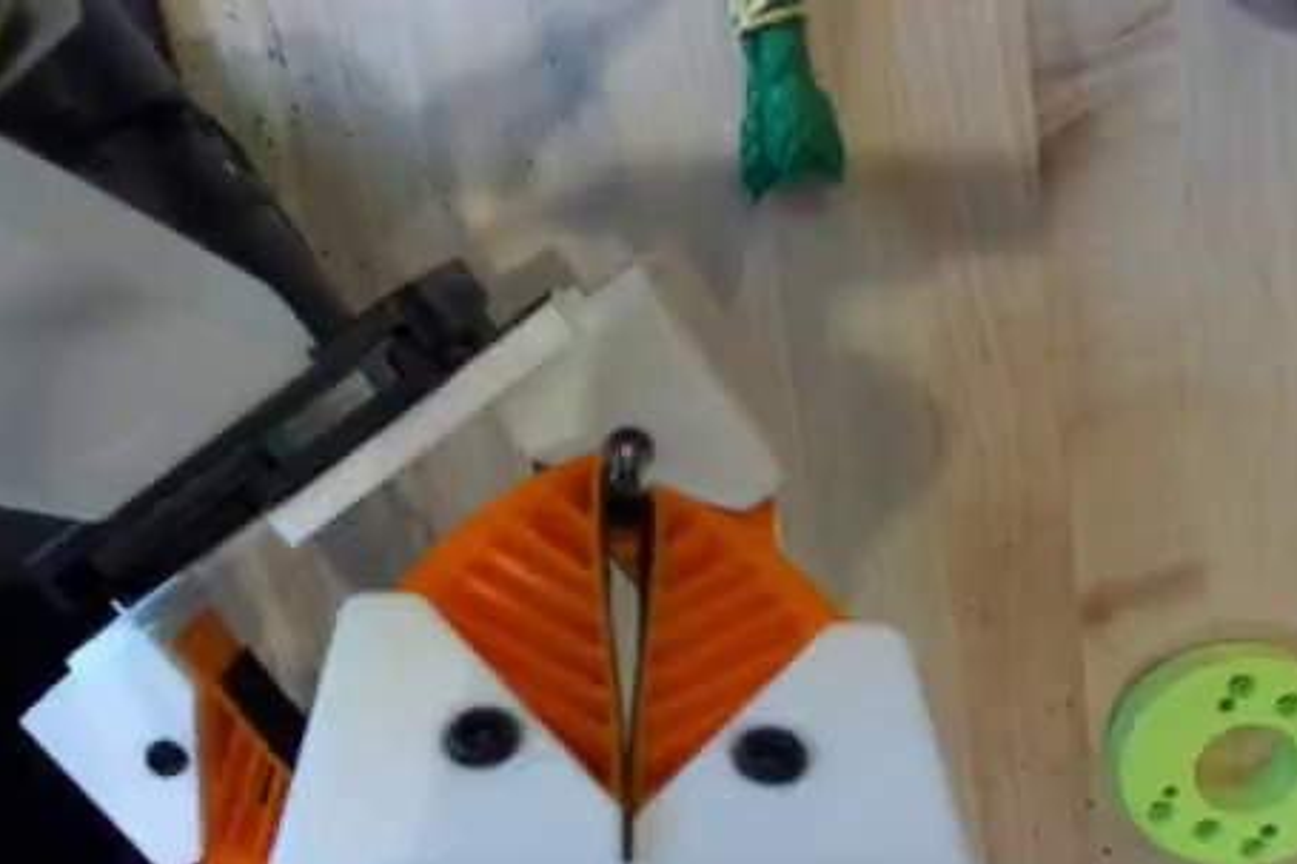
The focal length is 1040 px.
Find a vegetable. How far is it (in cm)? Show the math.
Pixel: (785, 121)
Opposite edges: (744, 99), (827, 95)
Apparent size = sqrt((827 - 744)^2 + (99 - 95)^2) = 83 px
Physical size: about 2.7 cm
Depth = focal length * physical size / apparent size = 1040 * 2.7 / 83 = 33.8 cm
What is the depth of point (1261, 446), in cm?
37.5
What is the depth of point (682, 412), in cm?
20.9
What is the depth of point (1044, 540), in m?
0.39
